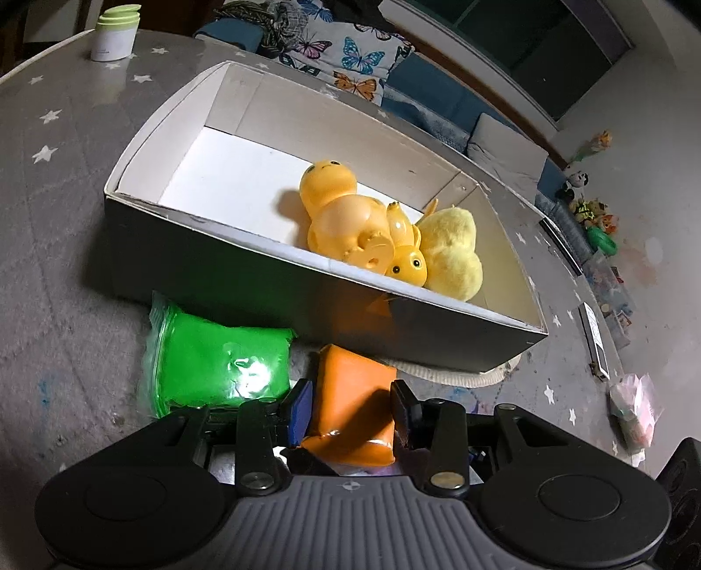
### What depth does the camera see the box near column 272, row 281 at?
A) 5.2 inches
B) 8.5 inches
A

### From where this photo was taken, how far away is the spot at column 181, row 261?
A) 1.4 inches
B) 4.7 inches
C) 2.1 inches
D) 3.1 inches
B

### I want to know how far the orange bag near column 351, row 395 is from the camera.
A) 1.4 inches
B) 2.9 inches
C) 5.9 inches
C

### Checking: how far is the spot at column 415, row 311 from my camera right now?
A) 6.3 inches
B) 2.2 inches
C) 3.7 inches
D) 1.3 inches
A

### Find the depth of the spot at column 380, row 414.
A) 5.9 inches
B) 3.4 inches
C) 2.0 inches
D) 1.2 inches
A

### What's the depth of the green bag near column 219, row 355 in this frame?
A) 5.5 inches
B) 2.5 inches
A

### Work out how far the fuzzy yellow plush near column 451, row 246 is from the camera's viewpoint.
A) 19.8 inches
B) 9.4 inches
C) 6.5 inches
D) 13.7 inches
B

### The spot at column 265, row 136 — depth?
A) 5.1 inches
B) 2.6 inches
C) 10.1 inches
C

